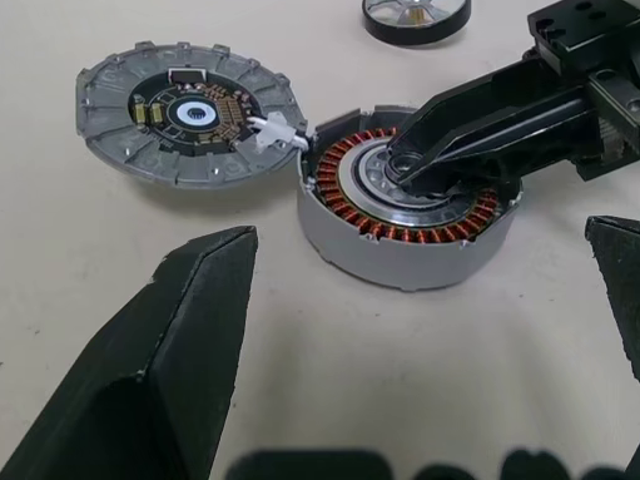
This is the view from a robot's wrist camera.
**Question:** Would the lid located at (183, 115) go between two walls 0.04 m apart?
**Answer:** No.

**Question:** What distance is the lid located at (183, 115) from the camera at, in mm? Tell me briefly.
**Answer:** The camera is separated from the lid located at (183, 115) by 183 mm.

